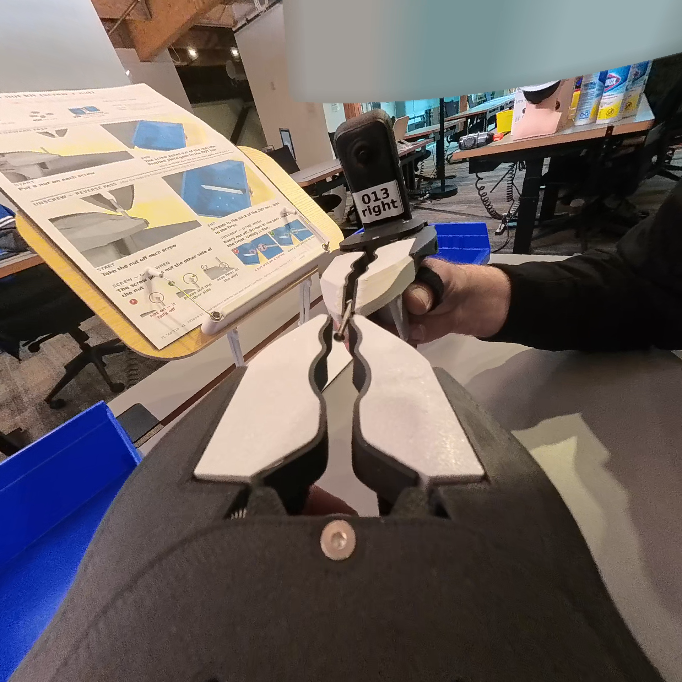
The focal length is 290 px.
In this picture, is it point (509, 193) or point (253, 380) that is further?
point (509, 193)

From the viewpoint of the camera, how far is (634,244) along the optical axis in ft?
1.005

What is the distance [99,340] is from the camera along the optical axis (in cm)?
252.3

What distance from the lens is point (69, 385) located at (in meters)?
1.994

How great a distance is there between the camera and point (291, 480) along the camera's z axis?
0.224 feet

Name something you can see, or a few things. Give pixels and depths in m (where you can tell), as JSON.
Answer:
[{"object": "sheet stand", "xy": [236, 321], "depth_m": 0.338}, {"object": "screw", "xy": [345, 313]}, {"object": "table", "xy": [575, 398], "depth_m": 0.334}]

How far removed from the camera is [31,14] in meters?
2.837

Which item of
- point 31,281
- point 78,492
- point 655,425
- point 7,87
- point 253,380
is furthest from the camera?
point 7,87

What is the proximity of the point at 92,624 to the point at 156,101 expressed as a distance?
25.51 inches

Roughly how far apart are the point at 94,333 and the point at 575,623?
3.534 meters

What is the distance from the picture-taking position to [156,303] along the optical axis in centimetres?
30.5

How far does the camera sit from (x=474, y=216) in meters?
2.890

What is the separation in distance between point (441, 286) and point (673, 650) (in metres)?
0.275

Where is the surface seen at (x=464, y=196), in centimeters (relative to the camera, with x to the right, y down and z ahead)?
(152.3, -178.0, 352.0)

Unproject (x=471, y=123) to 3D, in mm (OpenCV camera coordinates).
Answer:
(2030, -3393, 4463)

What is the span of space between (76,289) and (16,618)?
326 mm

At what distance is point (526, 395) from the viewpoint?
35.2cm

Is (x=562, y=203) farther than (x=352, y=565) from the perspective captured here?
Yes
